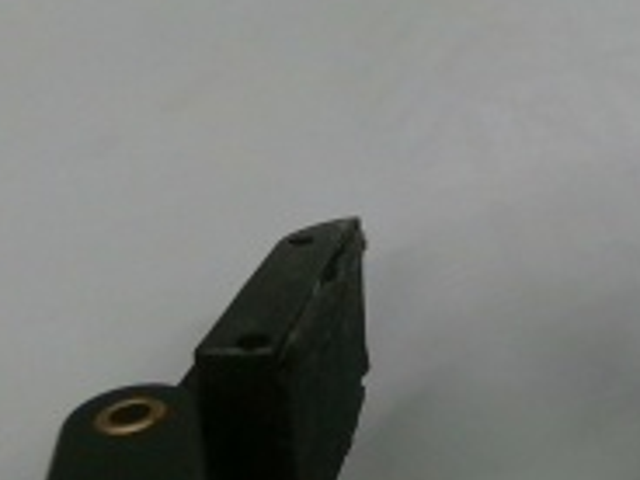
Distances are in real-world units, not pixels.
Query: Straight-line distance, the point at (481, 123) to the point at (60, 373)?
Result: About 8.6 cm.
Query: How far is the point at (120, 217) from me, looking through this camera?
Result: About 14.9 cm.
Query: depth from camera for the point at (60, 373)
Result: About 13.4 cm.
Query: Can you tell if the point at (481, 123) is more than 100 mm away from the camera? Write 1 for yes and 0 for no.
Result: 1
